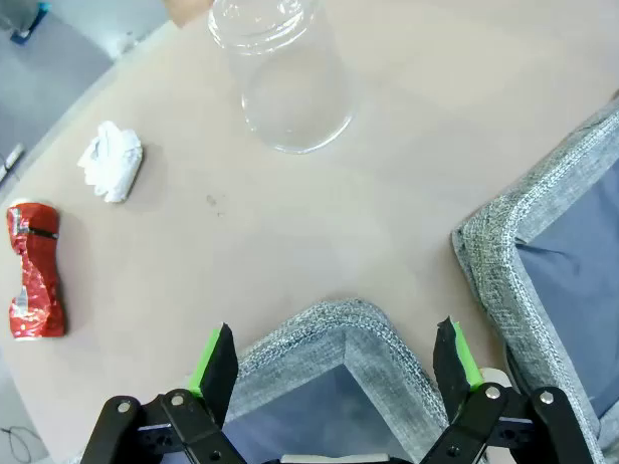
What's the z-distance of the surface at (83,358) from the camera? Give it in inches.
That's 10.6 inches.
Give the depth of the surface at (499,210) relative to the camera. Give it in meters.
Maybe 0.168 meters.
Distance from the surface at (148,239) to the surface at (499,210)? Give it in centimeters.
Roughly 24.6 centimeters in a straight line.
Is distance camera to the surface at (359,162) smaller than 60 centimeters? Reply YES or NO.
YES
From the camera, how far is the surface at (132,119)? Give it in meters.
That's 0.287 meters.
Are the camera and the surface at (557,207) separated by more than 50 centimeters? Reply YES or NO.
NO
